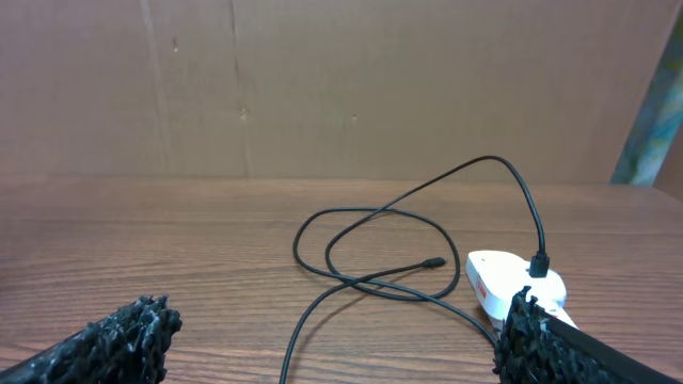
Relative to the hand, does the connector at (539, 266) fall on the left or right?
right
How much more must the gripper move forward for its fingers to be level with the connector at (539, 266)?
172 mm
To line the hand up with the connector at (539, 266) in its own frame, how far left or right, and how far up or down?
right by 172 mm, then down by 111 mm
